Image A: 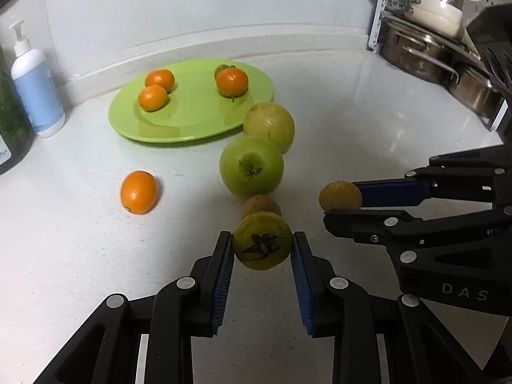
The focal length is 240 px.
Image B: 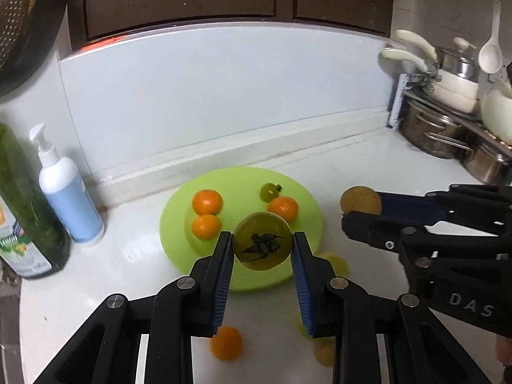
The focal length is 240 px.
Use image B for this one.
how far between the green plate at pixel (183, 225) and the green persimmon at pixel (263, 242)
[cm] 23.5 centimeters
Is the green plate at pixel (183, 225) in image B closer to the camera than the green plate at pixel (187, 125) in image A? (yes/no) no
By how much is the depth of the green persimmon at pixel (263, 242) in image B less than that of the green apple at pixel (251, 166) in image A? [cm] 6.7 centimeters
